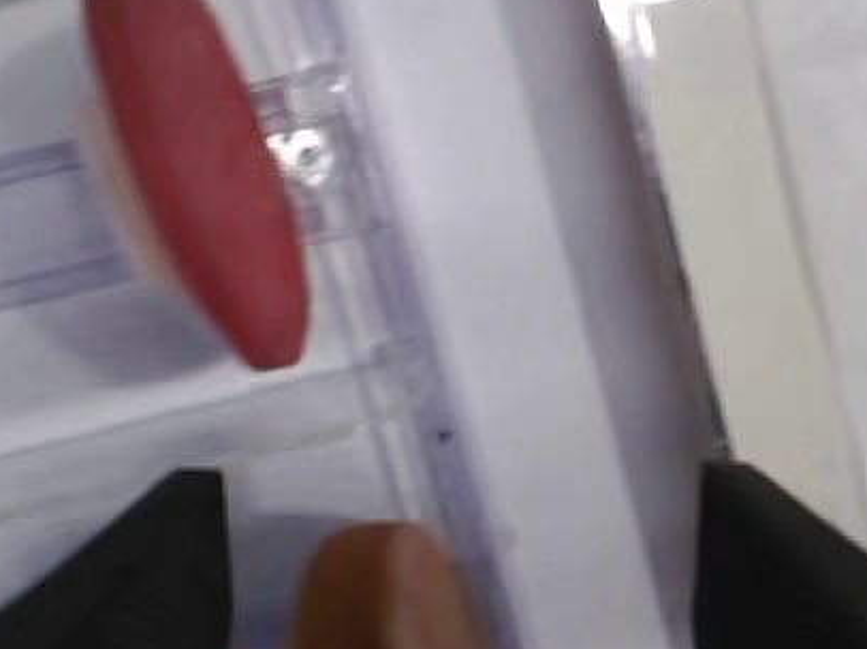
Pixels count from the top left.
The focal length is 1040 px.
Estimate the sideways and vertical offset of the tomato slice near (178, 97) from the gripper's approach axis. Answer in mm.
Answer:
In the tool frame, pointing the fingers straight at the tomato slice near (178, 97) calls for a shift of 47 mm left and 38 mm up.
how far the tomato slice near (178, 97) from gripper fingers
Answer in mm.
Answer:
The separation between the fingertips and the tomato slice near (178, 97) measures 95 mm.
